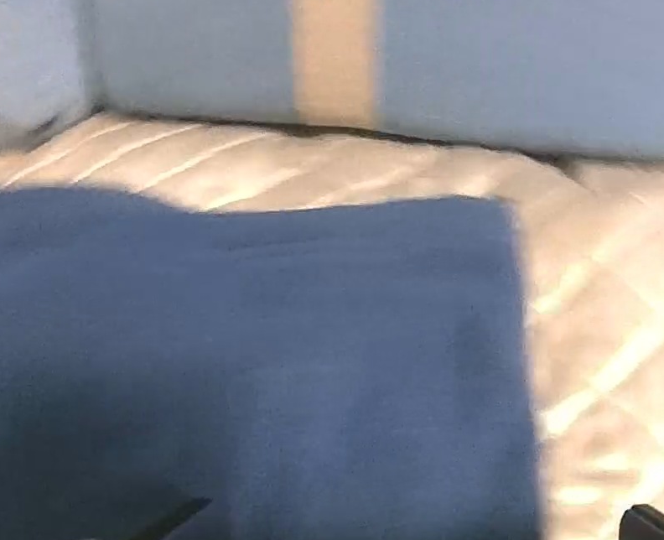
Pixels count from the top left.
The spot at pixel (333, 194) lies at roughly 0.365 m from the camera.
distance from the spot at pixel (314, 300) to the spot at pixel (333, 194) is roughly 0.145 m
In the comparison between the spot at pixel (599, 195) and the spot at pixel (314, 300), the closer to the camera is the spot at pixel (314, 300).
